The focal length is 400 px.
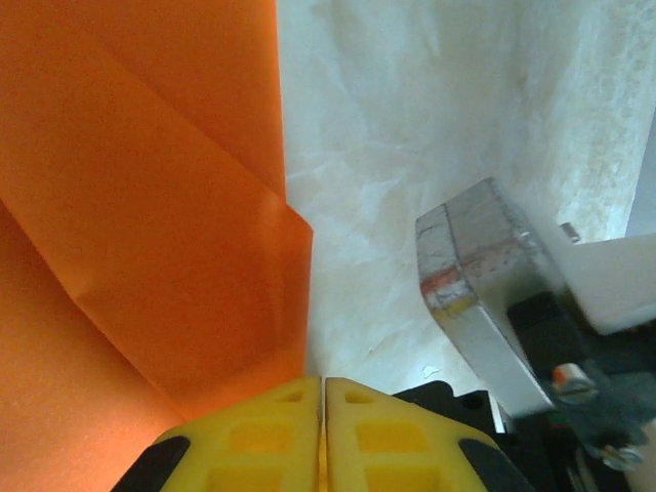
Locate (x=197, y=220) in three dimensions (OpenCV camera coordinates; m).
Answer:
(-0.027, -0.006, 0.089)

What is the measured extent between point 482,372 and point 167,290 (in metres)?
0.067

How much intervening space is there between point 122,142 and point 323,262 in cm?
7.1

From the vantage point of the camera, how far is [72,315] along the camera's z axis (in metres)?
0.077

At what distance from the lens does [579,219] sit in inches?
13.16

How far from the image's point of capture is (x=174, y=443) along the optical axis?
0.062 metres

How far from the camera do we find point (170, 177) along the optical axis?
83 mm

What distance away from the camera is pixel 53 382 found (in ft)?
0.257

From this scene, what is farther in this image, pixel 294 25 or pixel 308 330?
pixel 308 330

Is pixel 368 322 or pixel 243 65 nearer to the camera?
pixel 243 65

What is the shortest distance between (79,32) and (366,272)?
0.108 metres

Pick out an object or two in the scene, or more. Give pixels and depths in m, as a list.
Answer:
- creased paper (155, 205): 0.082 m

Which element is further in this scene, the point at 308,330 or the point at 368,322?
the point at 368,322

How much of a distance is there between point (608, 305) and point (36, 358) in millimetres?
99

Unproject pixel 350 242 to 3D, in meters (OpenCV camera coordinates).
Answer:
(0.010, -0.002, 0.138)

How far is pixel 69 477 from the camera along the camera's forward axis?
84 mm

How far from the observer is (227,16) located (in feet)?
0.297

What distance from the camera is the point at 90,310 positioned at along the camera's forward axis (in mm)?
79
